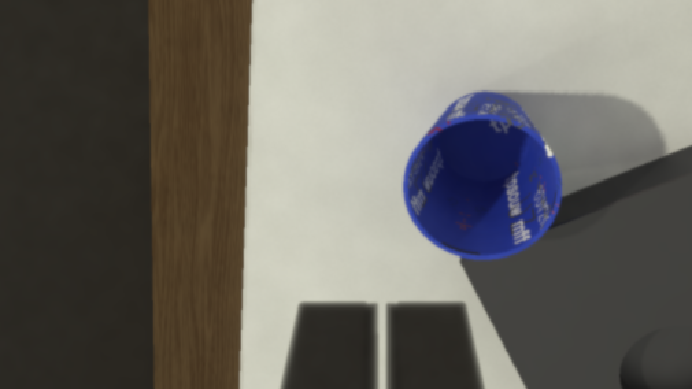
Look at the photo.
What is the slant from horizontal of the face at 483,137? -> About 0 deg
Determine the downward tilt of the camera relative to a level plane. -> About 65 deg
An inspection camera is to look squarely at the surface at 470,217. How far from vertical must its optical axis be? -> About 81 deg
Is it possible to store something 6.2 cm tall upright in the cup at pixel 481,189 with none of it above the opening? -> No
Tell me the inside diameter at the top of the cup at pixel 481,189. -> About 4.3 cm
